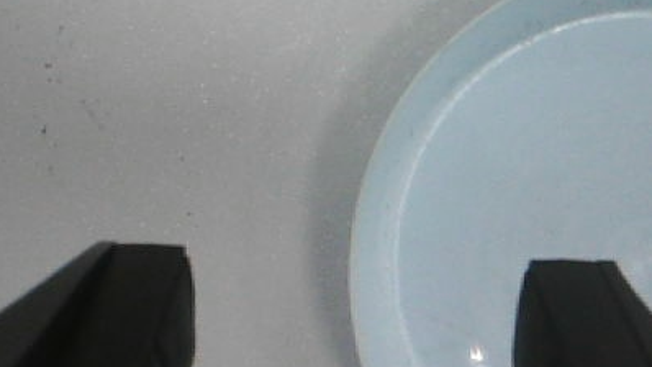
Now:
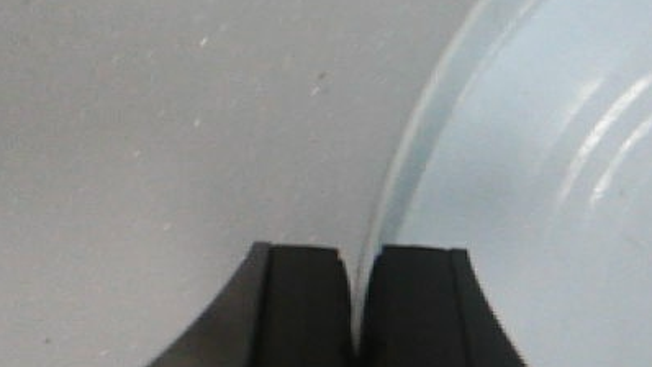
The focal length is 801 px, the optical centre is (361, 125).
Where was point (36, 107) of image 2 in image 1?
[179, 4]
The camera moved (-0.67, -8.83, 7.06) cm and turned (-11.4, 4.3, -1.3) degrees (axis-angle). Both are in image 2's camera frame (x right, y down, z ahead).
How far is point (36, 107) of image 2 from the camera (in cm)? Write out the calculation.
Match in image 1: (179, 4)
Lens distortion: small
Corrected for the turn = (179, 4) rotated by (11.4, -4.3, 1.3) degrees = (108, -176)
Parallax in y = -176 − 107 = -283 px
Pixels from centre = -176 − 125 = -301 px
Depth = (focal length × move down − pixels from centre × move ahead) ÷ parallax = (801 × (-8.83) − (-301) × 7.06) ÷ (-283) = (-7072.83 − (-2125.06)) ÷ (-283) = -4947.77 ÷ (-283) = 17.5 cm
